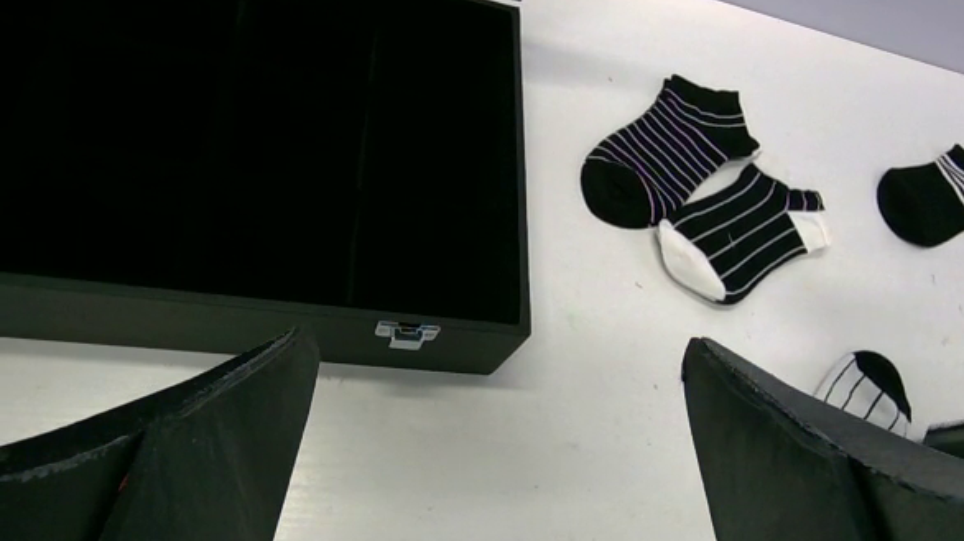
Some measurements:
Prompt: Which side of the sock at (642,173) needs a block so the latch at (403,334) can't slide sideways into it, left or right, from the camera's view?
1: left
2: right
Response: 1

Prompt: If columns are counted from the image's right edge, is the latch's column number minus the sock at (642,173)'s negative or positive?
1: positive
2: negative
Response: 1

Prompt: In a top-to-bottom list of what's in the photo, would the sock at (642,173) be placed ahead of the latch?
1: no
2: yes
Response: 2

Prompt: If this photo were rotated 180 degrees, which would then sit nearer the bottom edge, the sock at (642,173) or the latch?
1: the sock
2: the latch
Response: 1

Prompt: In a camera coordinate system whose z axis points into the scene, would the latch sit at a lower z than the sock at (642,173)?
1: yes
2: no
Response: 1

